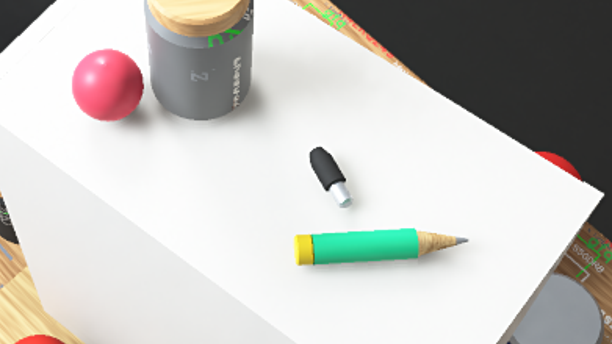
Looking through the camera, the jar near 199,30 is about 23.5 in away.
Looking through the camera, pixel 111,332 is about 34.7 in away.
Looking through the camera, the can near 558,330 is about 38.5 in away.
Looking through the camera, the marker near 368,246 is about 24.9 in away.
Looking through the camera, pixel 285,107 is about 27.1 in away.
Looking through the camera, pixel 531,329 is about 38.4 in away.
